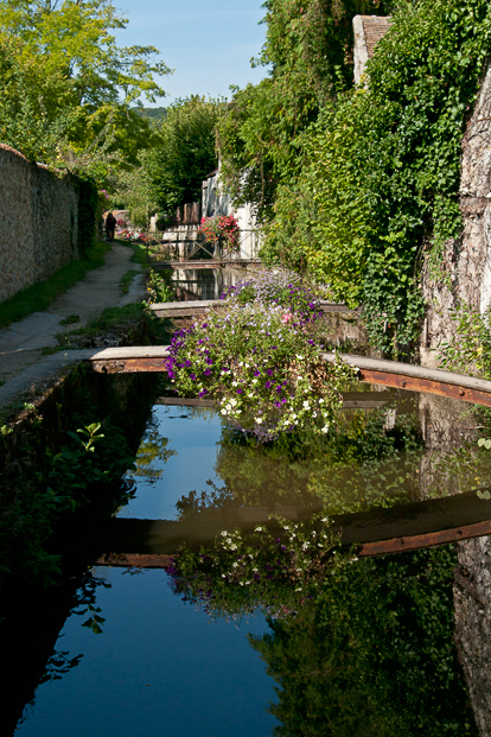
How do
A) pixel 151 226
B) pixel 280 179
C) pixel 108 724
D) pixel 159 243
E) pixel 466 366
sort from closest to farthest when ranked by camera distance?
1. pixel 108 724
2. pixel 466 366
3. pixel 280 179
4. pixel 159 243
5. pixel 151 226

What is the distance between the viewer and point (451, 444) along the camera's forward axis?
8341 millimetres

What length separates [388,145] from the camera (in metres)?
10.4

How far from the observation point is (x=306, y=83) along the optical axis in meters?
16.2

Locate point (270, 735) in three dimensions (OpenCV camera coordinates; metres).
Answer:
(0.13, 1.91, 3.78)

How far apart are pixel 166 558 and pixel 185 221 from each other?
40023 millimetres

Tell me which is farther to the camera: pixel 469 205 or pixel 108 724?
pixel 469 205

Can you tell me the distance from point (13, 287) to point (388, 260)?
6432 millimetres

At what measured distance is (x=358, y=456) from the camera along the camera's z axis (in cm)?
802

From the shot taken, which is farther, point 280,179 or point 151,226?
point 151,226

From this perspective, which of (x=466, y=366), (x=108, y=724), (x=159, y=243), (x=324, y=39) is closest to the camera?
(x=108, y=724)

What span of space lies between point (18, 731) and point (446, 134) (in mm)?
9003

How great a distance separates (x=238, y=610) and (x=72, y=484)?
1859 millimetres

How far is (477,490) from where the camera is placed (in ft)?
22.2

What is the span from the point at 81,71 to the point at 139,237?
44.9 feet

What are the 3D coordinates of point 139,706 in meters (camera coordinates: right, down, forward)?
(-0.58, 1.83, 3.96)

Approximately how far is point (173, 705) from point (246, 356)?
167 inches

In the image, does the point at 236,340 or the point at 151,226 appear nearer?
the point at 236,340

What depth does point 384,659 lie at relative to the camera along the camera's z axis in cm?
439

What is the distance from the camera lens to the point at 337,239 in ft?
39.7

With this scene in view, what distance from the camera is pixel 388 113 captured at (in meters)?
10.4

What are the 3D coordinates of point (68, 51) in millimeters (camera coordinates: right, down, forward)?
(-7282, -13017, 29633)

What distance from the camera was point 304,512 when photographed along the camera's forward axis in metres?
6.47
